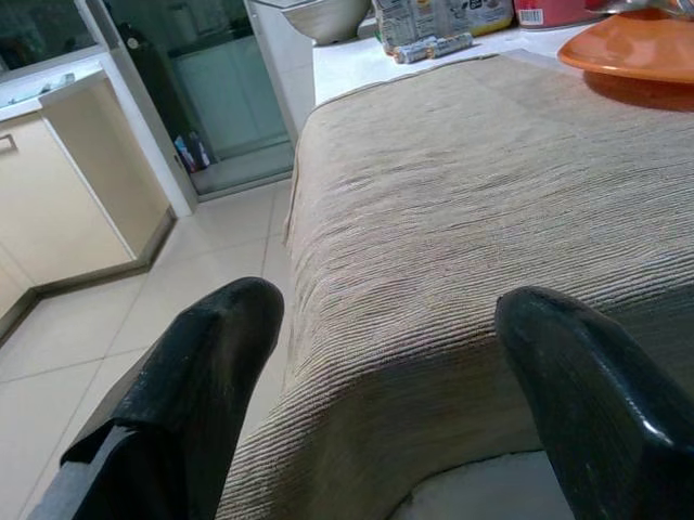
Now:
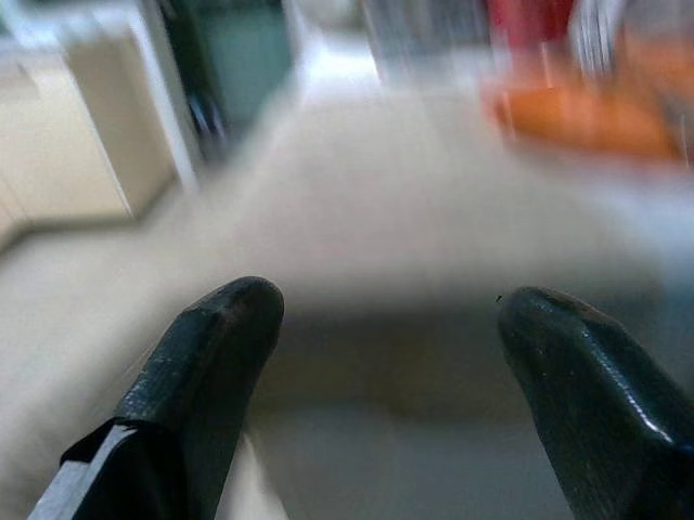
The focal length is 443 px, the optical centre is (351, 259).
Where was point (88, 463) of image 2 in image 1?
on the gripper
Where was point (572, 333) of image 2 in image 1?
on the gripper
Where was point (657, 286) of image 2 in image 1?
out of view
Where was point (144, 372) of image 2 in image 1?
on the gripper
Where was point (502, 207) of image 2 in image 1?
[664, 164]
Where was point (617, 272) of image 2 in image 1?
out of view
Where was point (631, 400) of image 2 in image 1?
on the gripper
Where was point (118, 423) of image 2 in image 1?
on the gripper
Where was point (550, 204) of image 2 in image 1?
out of view
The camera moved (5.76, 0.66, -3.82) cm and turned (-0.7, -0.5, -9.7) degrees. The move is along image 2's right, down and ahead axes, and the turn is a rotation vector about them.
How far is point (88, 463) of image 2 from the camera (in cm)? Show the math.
In image 1: it moves with the camera, so can't triangulate
Estimated depth ≈ 5.8 cm
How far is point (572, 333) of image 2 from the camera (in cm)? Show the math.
In image 1: it moves with the camera, so can't triangulate
Estimated depth ≈ 7.3 cm
